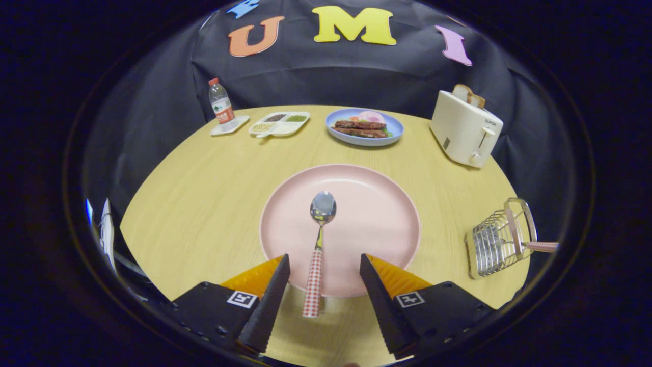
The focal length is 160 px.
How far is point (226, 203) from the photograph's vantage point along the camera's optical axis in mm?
234

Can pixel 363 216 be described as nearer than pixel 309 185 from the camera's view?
Yes

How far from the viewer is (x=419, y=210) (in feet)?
0.740

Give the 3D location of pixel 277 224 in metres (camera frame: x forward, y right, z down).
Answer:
(0.202, -0.070, 0.056)

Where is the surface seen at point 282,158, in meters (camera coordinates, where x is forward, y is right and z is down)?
(0.320, -0.097, -0.066)

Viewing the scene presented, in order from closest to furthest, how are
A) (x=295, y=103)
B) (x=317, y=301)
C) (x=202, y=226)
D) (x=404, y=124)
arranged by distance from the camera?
(x=317, y=301) < (x=202, y=226) < (x=404, y=124) < (x=295, y=103)

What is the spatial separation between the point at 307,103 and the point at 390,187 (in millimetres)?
623

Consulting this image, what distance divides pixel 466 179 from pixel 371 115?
0.335 m

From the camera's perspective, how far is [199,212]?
21.6 cm

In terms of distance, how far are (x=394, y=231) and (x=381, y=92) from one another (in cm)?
63.9

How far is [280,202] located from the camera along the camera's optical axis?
222mm

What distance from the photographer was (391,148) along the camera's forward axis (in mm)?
354

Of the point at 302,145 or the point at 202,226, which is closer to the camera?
the point at 202,226

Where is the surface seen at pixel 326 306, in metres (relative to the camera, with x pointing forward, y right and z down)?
(0.130, -0.005, 0.148)

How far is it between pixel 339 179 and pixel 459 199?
234 millimetres

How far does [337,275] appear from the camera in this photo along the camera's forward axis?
0.156 m

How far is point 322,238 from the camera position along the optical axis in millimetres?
192

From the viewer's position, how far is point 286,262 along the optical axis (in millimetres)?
131

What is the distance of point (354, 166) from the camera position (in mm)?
258

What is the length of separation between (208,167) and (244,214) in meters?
0.207

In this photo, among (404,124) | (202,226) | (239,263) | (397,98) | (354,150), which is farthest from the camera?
(397,98)

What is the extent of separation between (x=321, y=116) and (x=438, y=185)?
41.5cm

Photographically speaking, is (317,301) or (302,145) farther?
(302,145)
